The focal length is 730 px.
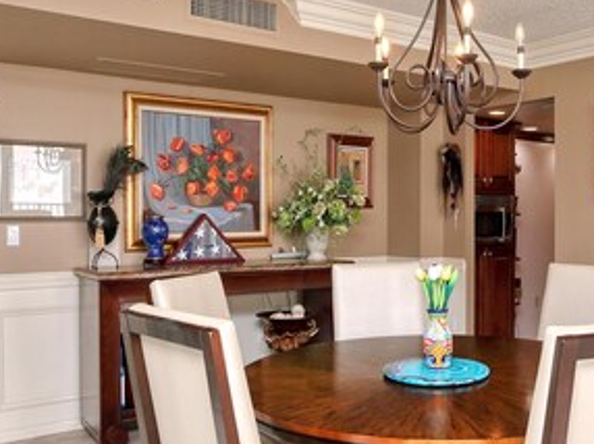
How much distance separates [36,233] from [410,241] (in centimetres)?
235

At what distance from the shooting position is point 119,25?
3.41 metres

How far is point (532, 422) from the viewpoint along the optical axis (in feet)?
4.56

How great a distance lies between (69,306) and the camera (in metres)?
4.46

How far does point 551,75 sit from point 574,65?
7.2 inches

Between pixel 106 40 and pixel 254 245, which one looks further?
pixel 254 245

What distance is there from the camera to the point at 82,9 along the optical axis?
3309 millimetres

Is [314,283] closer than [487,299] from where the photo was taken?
Yes

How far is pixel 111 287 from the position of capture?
395 centimetres

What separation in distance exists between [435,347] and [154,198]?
2.70 metres

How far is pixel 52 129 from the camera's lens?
440 cm

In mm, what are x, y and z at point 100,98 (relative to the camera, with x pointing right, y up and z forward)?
(-1090, 707, 4491)

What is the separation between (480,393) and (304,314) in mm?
2594

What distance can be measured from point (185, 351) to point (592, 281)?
6.28 feet

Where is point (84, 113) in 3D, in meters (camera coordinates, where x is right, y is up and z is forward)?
(-1.17, 0.62, 4.46)

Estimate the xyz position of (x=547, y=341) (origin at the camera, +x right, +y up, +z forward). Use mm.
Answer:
(485, -233, 1343)

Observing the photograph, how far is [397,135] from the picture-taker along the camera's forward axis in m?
5.30

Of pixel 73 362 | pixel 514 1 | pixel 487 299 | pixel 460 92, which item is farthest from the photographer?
pixel 487 299

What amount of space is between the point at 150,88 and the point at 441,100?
2603 mm

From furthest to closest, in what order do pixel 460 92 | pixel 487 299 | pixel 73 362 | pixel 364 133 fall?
pixel 487 299 > pixel 364 133 > pixel 73 362 > pixel 460 92

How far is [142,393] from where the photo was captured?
6.02ft

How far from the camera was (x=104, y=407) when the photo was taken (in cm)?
400

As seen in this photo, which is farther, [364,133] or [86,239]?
[364,133]
